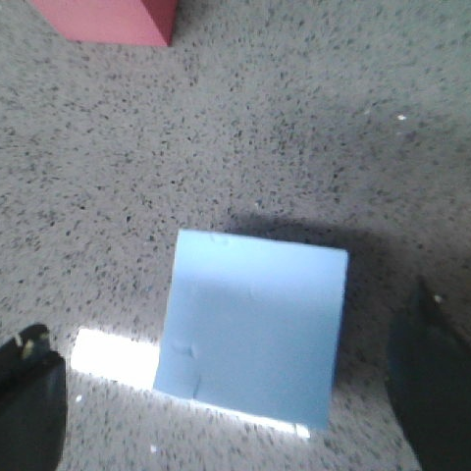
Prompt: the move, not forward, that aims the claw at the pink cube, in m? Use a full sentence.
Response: To face the pink cube head-on, the hand should translate 0.044 m left and 0.080 m up.

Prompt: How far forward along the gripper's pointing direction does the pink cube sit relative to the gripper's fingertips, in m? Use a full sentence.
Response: Projected onto the approach axis, the distance from the fingertips to the pink cube comes to 0.158 m.

